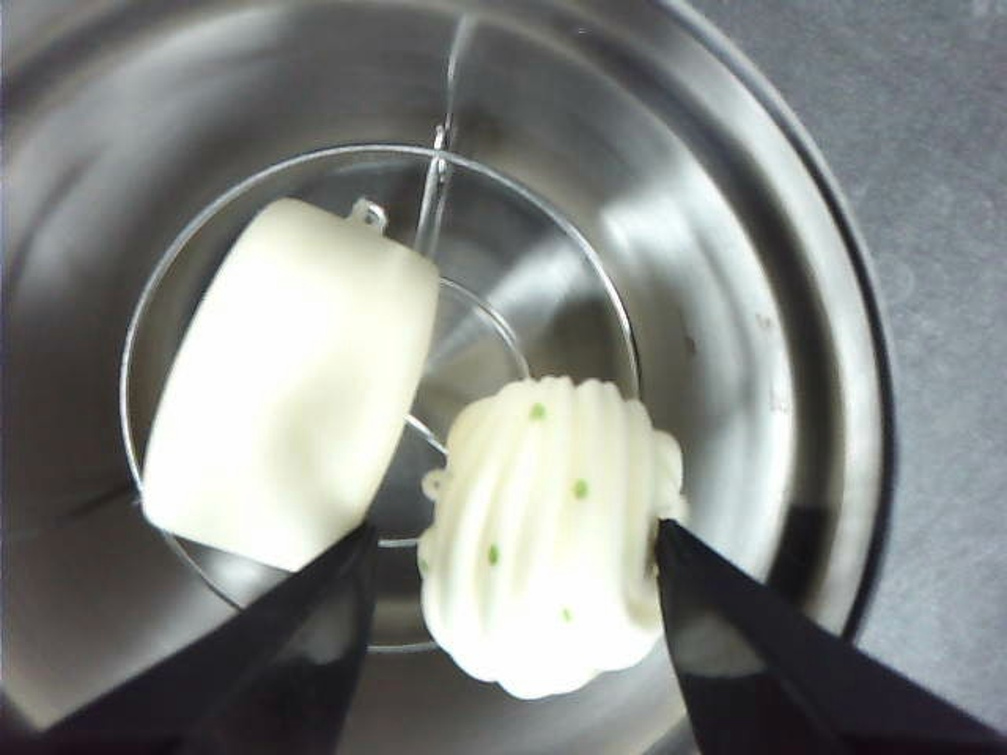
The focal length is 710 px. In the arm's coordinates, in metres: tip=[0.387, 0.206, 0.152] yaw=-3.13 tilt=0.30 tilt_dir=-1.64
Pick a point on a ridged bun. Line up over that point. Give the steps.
Ridged bun: pixel (518, 543)
Where the gripper would land: (521, 543)
Gap right in the image ≈ 0.000 m
Gap up in the image ≈ -0.001 m
Image right, in the arm's axes = (cos(yaw), sin(yaw)) = (cos(-3.13), sin(-3.13)) = (-1.000, -0.012)
Image up, in the arm's axes = (-sin(yaw), cos(yaw)) = (0.012, -1.000)
Move = gap right × image right + gap up × image up = 0.000 × (-1.000, -0.012) + (-0.001) × (0.012, -1.000) = (0.000, 0.001) m
New position = tip + move = (0.387, 0.206) + (0.000, 0.001) = (0.387, 0.207) m
Length of the move = √(0.000² + 0.001²) = 0.001 m
Lined up before the move (within 0.02 m)? 0.001 < 0.02, so yes
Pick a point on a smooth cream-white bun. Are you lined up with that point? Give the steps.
Smooth cream-white bun: pixel (291, 386)
Where the gripper would land: (521, 543)
Gap right in the image ≈ -0.037 m
Gap up in the image ≈ 0.027 m
Image right, in the arm's axes = (cos(yaw), sin(yaw)) = (cos(-3.13), sin(-3.13)) = (-1.000, -0.012)
Image up, in the arm's axes = (-sin(yaw), cos(yaw)) = (0.012, -1.000)
Move = gap right × image right + gap up × image up = -0.037 × (-1.000, -0.012) + 0.027 × (0.012, -1.000) = (0.037, -0.027) m
New position = tip + move = (0.387, 0.206) + (0.037, -0.027) = (0.424, 0.179) m
Length of the move = √(0.037² + (-0.027)²) = 0.046 m
Lined up (within 0.02 m)? 0.046 ≥ 0.02, so no
